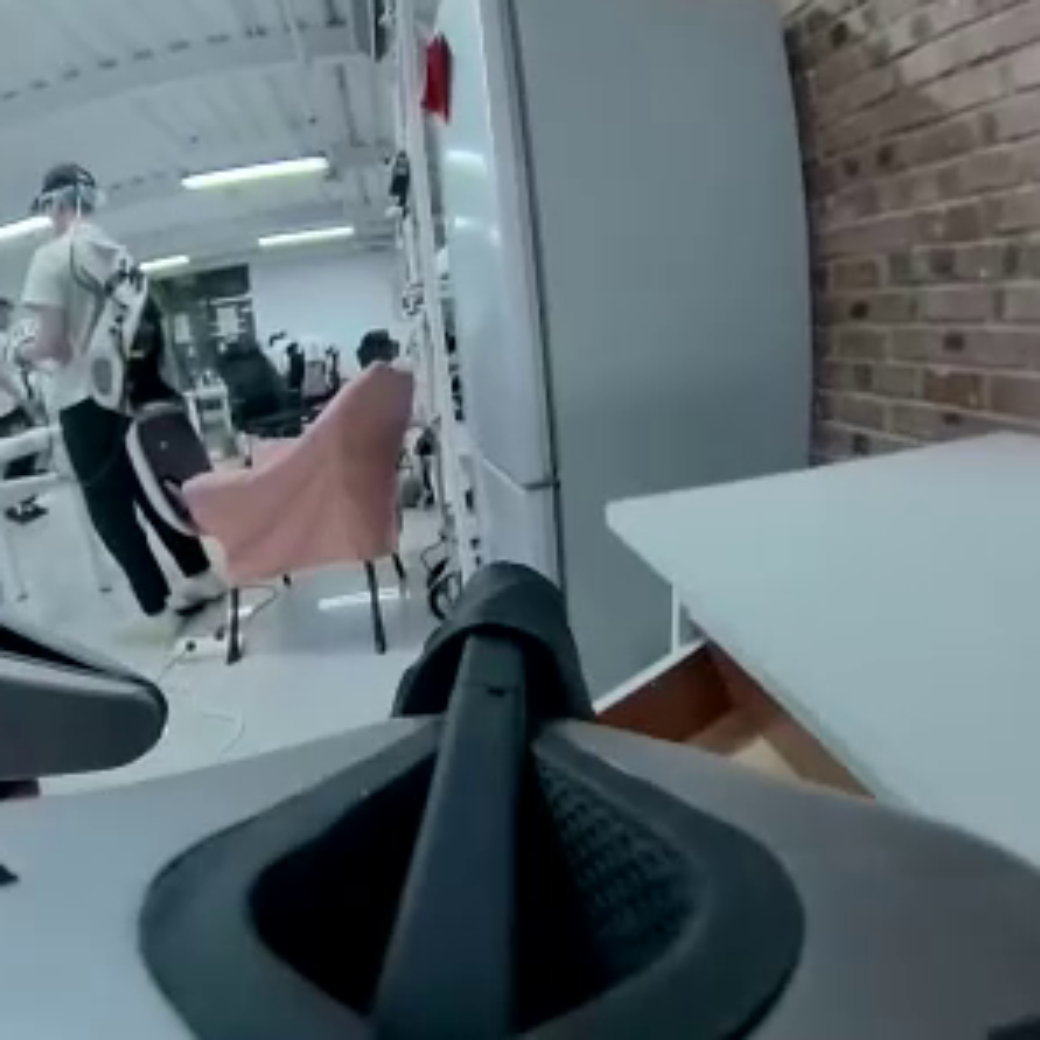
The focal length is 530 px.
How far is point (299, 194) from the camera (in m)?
3.687
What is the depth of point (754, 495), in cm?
45.3
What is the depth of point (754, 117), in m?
0.721
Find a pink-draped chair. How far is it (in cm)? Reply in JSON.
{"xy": [306, 477], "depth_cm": 144.2}
